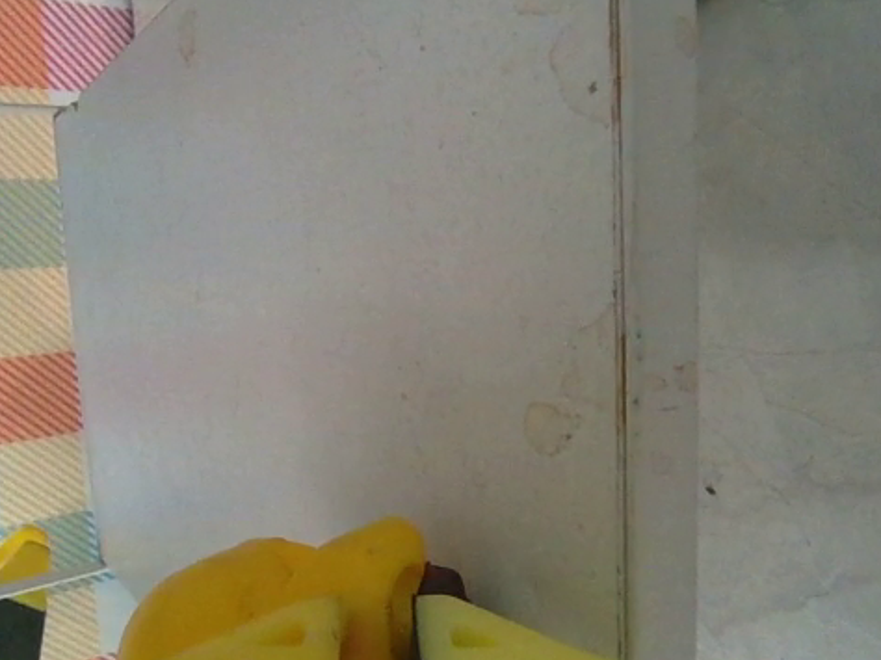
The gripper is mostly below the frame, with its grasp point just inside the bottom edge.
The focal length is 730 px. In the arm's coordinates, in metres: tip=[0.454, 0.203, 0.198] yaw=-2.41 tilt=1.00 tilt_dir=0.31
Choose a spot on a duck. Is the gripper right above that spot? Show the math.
Duck: at (283, 584)
Where the gripper would land: (378, 634)
Gap right in the image ≈ -0.015 m
Gap up in the image ≈ 0.003 m
Image right, in the arm's axes = (cos(yaw), sin(yaw)) = (cos(-2.41), sin(-2.41)) = (-0.744, -0.668)
Image up, in the arm's axes = (-sin(yaw), cos(yaw)) = (0.668, -0.744)
Move = gap right × image right + gap up × image up = -0.015 × (-0.744, -0.668) + 0.003 × (0.668, -0.744) = (0.013, 0.008) m
Target = tip + move = (0.454, 0.203) + (0.013, 0.008) = (0.467, 0.211) m
Length of the move = √(0.013² + 0.008²) = 0.015 m
Lined up (within 0.02 m)? 0.015 < 0.02, so yes
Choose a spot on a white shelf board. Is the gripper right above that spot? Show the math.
White shelf board: at (339, 246)
Where the gripper would land: (378, 634)
Gap right in the image ≈ -0.039 m
Gap up in the image ≈ 0.051 m
Image right, in the arm's axes = (cos(yaw), sin(yaw)) = (cos(-2.41), sin(-2.41)) = (-0.744, -0.668)
Image up, in the arm's axes = (-sin(yaw), cos(yaw)) = (0.668, -0.744)
Move = gap right × image right + gap up × image up = -0.039 × (-0.744, -0.668) + 0.051 × (0.668, -0.744) = (0.063, -0.012) m
Target = tip + move = (0.454, 0.203) + (0.063, -0.012) = (0.517, 0.191) m
Length of the move = √(0.063² + (-0.012)²) = 0.064 m
Lined up (within 0.02 m)? 0.064 ≥ 0.02, so no
